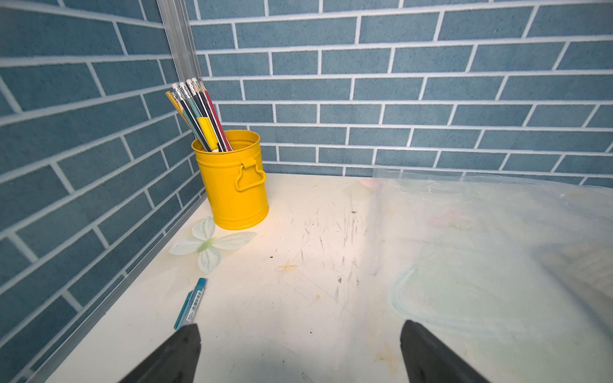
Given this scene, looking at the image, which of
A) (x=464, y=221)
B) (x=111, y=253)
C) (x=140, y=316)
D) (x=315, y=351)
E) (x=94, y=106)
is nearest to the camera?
(x=315, y=351)

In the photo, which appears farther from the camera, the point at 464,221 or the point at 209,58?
the point at 209,58

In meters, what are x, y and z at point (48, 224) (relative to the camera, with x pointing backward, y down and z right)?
(-0.230, 0.019, -0.270)

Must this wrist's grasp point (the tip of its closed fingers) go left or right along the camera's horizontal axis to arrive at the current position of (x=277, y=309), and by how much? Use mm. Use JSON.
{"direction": "left", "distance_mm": 24}

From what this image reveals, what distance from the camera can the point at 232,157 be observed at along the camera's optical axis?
272 millimetres

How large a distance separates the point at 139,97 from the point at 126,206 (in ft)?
0.521

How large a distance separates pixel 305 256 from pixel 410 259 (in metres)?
0.136

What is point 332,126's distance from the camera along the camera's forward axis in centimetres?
44.5

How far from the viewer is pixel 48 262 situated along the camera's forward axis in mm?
232

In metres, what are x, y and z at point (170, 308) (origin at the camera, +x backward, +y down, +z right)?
(-0.238, 0.107, -0.144)

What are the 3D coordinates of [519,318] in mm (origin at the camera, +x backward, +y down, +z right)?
(-213, 105, 220)

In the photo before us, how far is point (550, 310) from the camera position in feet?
0.716

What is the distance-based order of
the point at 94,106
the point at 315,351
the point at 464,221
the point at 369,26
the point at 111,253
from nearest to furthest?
the point at 315,351 < the point at 94,106 < the point at 111,253 < the point at 464,221 < the point at 369,26

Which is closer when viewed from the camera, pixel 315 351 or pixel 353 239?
pixel 315 351

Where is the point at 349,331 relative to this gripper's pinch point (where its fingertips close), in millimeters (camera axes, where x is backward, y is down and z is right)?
(-114, 64, 49)

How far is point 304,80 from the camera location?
410 mm

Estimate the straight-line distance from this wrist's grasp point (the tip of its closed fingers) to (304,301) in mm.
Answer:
149

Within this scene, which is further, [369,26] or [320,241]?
[369,26]

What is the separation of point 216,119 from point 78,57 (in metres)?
0.157

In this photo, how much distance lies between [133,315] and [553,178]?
2.381ft

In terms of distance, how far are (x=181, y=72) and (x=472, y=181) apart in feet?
1.979

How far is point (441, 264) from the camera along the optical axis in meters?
0.267

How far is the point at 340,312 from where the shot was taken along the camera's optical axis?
225 mm

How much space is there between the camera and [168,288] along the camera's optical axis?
258 mm

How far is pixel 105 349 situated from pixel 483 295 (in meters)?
0.394

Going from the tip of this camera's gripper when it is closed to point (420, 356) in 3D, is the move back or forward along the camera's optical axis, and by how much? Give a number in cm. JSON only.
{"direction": "back", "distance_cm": 1.8}

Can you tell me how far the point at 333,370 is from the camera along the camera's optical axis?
18.4cm
